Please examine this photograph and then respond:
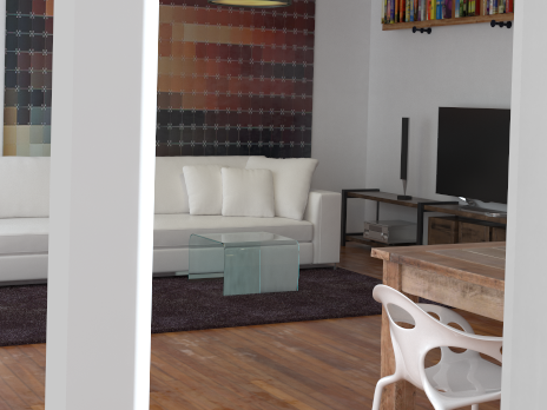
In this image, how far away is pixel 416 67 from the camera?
353 inches

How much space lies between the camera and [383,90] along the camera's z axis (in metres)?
9.41

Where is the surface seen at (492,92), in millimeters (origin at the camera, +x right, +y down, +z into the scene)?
(1701, -877, 8113)

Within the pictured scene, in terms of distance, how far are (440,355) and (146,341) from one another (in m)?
4.32

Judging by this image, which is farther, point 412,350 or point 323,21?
point 323,21

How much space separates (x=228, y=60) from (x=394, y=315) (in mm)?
5631

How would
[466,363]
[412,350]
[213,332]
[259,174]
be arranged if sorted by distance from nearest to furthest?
[412,350], [466,363], [213,332], [259,174]

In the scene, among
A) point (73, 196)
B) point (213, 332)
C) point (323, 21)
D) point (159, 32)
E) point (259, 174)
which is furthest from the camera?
point (323, 21)

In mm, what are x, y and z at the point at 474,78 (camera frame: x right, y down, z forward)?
(1601, -1010, 8295)

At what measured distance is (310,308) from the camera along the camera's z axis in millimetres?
6474

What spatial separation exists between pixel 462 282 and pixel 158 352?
2148mm

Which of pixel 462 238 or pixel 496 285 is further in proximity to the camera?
pixel 462 238

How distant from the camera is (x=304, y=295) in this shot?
22.6 feet

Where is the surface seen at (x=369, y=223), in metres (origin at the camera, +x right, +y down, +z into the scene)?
(0.82, 0.15, 9.00)

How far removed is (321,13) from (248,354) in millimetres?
4693

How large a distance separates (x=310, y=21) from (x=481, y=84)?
5.90 feet

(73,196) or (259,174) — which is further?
(259,174)

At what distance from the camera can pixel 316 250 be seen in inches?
309

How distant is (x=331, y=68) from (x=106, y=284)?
8286 mm

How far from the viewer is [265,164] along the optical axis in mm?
8142

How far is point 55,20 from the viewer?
1286 millimetres

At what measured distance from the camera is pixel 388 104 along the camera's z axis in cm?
935

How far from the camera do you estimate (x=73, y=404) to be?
1.27 metres
